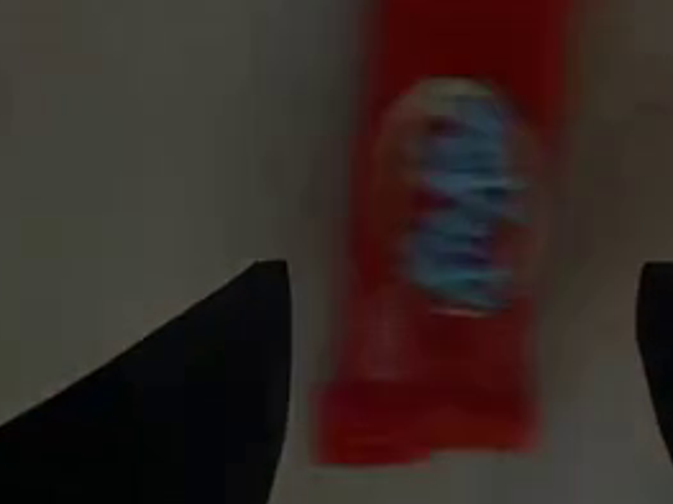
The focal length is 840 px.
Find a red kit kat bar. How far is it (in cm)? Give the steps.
Location: (431, 390)
Edge pixels: (354, 164), (548, 181)
Apparent size = √((548 - 354)² + (181 - 164)²) = 195 px
True size ≈ 3.0 cm
Depth = focal length × true size / apparent size = 840 × 3.0 / 195 = 12.9 cm
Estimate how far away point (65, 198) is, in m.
0.146
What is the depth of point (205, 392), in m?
0.070
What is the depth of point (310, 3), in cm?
13.3
